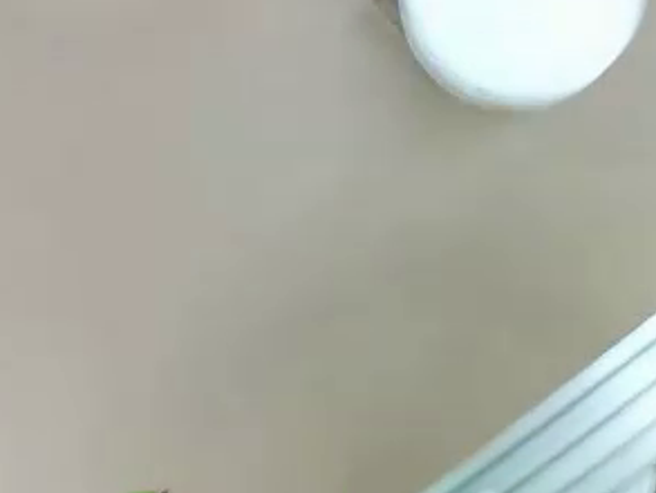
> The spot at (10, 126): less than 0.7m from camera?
yes
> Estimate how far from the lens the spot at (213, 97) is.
roughly 0.477m
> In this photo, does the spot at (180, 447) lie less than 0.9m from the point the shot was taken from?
yes
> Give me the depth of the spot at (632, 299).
roughly 0.476m
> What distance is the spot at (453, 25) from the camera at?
roughly 0.303m
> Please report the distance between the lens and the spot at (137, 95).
roughly 0.482m
